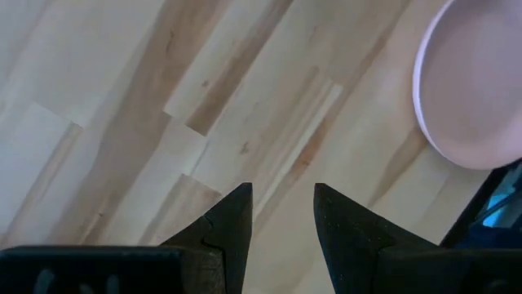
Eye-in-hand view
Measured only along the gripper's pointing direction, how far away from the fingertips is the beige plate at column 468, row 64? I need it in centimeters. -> The beige plate at column 468, row 64 is 20 cm ahead.
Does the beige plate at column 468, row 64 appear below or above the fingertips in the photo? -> In the photo, the beige plate at column 468, row 64 is above the fingertips.
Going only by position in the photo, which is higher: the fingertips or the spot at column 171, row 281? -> The fingertips are higher in the photo.
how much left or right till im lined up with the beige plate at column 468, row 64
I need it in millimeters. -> I'd say 214 mm to the right.
